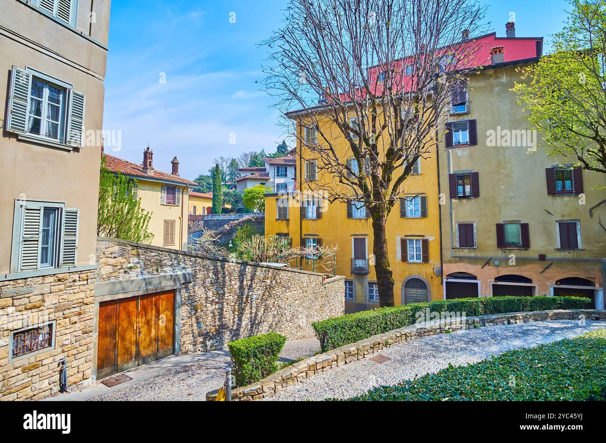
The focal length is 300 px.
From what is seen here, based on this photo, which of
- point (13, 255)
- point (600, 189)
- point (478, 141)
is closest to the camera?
point (13, 255)

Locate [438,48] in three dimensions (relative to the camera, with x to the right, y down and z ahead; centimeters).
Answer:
(474, -604, 1048)

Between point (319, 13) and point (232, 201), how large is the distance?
37.9 meters

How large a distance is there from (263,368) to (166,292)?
4645 mm

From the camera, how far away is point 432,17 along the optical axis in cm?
977

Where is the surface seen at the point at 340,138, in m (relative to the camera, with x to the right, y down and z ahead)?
(2.78, -6.11, 22.00)

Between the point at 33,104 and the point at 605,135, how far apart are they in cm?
2469

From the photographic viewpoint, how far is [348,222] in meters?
21.9

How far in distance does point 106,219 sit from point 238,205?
112 feet

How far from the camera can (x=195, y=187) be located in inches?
930

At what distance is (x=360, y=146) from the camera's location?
10555 mm

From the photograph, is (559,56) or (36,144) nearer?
(36,144)

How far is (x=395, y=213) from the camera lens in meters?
20.6

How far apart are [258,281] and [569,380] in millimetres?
9976

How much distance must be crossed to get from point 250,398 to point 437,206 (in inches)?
684

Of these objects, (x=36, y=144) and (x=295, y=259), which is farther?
(x=295, y=259)

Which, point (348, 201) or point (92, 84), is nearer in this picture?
point (92, 84)

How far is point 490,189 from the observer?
61.6 ft

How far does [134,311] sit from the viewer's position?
9.04 metres

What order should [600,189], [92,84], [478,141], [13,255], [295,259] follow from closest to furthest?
[13,255]
[92,84]
[600,189]
[478,141]
[295,259]

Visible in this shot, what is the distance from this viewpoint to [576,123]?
1322 centimetres

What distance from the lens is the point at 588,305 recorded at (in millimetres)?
13797

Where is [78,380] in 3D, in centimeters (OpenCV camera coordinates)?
(-581, 412, 775)
